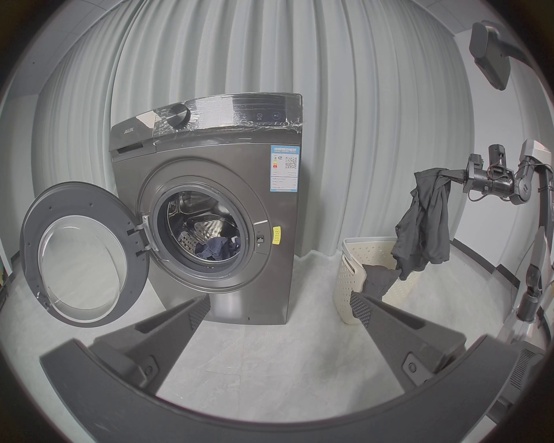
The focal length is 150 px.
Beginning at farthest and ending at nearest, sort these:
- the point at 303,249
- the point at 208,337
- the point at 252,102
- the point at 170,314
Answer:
1. the point at 303,249
2. the point at 208,337
3. the point at 252,102
4. the point at 170,314

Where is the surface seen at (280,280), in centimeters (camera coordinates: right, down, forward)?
(1.4, 19.5, 47.4)

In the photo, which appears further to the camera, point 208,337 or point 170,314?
point 208,337

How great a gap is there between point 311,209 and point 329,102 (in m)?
0.710

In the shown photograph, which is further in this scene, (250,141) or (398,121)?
(398,121)

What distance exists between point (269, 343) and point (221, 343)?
20.1 cm

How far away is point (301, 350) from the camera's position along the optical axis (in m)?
0.489

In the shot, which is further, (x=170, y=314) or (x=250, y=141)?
(x=250, y=141)

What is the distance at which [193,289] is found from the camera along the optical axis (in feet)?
1.599

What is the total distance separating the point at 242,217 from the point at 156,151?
297 millimetres

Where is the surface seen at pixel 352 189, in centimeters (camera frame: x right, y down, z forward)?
(52.5, -21.9, 96.4)

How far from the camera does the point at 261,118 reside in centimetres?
28.5

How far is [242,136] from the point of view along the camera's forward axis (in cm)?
30.5

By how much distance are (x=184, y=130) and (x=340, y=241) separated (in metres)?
1.167

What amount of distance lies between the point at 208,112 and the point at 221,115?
0.117 ft

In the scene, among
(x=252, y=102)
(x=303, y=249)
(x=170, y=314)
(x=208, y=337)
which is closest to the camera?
(x=170, y=314)

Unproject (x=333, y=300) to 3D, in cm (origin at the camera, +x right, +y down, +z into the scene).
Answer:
(31.2, 43.5, 72.6)

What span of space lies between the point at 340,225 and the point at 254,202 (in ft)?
2.658

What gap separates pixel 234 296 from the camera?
0.504 metres

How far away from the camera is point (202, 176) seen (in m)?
0.350

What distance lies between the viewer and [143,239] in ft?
1.253

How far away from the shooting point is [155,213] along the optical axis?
1.239ft

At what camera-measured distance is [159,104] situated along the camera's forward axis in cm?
62.0
